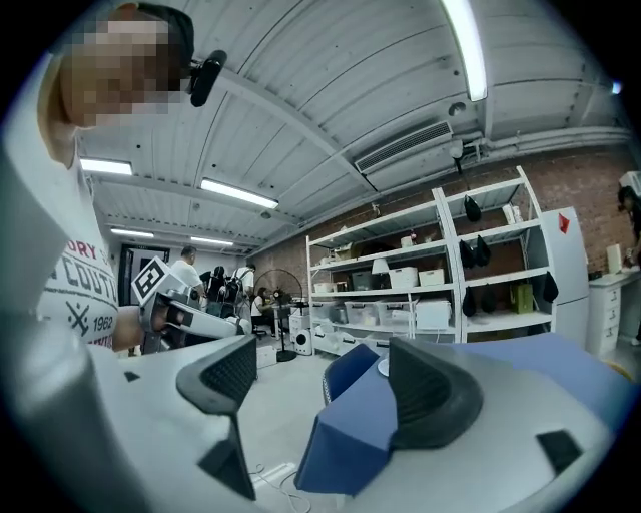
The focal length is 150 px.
sensor-to-surface at (375,177) distance (metres): 1.92
the surface at (343,202) z-depth (metres): 3.05
depth to the surface at (349,221) (metres): 2.77
